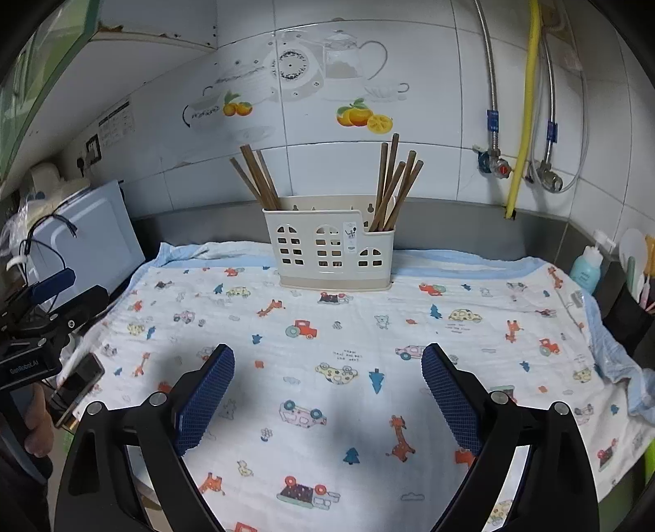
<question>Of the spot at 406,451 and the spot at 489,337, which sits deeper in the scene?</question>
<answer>The spot at 489,337, by depth.</answer>
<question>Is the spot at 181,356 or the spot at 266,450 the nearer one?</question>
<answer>The spot at 266,450 is in front.</answer>
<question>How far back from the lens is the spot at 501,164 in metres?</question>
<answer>Close to 0.325m.</answer>
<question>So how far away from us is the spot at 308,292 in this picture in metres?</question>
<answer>Somewhere near 0.421m.</answer>
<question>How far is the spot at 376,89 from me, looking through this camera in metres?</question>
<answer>0.362m from the camera.</answer>
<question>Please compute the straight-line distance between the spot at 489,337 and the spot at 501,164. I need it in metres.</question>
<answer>About 0.280m apart.</answer>
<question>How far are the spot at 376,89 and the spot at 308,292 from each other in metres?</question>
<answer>Estimated: 0.379m.</answer>
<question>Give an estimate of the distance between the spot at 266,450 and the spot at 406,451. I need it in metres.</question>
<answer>The distance is about 0.144m.</answer>
